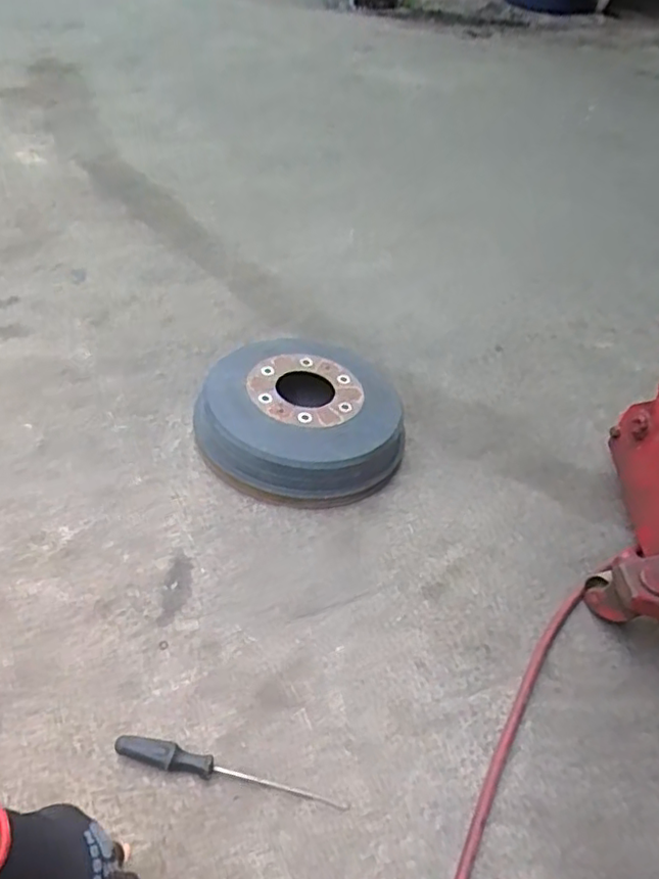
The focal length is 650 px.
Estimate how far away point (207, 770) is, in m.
0.662
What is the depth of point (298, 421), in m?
0.973
